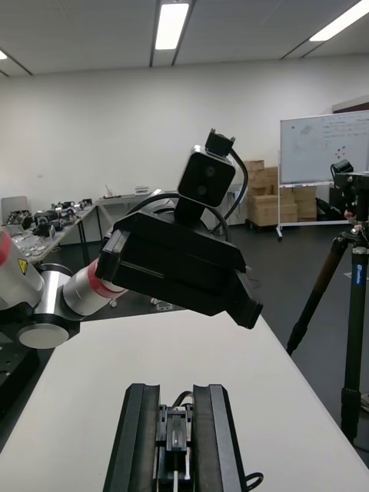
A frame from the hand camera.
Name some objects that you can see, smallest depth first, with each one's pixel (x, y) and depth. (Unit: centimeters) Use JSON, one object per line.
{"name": "black tripod", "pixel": [350, 393], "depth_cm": 88.2}
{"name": "whiteboard", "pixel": [309, 146], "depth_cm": 446.4}
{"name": "brown cardboard box", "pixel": [284, 191], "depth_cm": 485.5}
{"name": "brown cardboard box", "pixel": [300, 194], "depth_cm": 487.5}
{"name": "brown cardboard box", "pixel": [285, 199], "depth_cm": 487.7}
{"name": "brown cardboard box", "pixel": [310, 203], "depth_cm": 491.9}
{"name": "brown cardboard box", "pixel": [307, 213], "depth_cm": 495.9}
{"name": "brown cardboard box", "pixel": [313, 219], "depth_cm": 496.9}
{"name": "brown cardboard box", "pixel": [255, 164], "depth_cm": 501.3}
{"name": "brown cardboard box", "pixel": [255, 177], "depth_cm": 508.6}
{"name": "brown cardboard box", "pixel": [263, 191], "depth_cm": 515.2}

